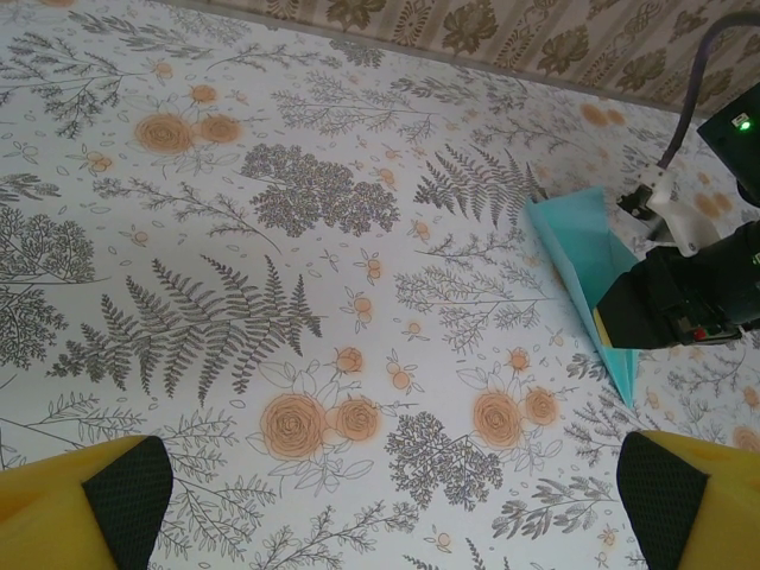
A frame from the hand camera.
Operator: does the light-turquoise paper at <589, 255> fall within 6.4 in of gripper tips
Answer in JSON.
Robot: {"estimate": false}
